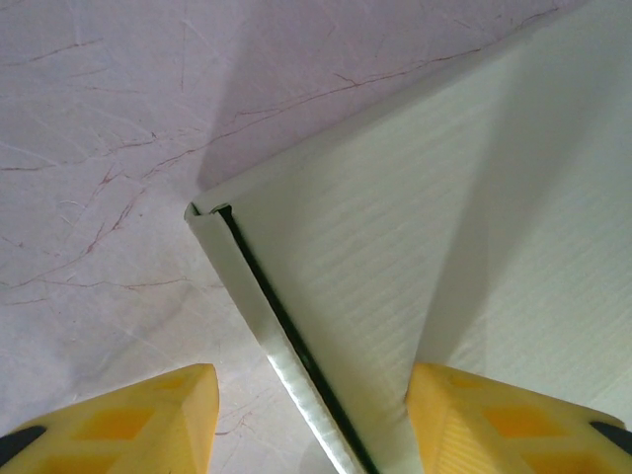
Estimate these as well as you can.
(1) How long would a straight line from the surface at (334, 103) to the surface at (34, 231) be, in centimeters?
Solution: 8.8
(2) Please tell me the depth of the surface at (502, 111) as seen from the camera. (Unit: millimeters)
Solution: 100
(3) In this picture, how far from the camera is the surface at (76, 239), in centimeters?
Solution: 9.9
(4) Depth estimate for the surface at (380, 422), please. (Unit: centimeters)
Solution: 9.4
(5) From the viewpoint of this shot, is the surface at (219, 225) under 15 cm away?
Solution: Yes.
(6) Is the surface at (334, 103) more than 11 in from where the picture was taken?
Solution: No.
